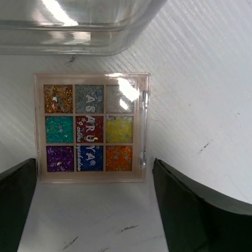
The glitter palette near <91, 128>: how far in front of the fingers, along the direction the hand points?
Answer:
1.1 cm
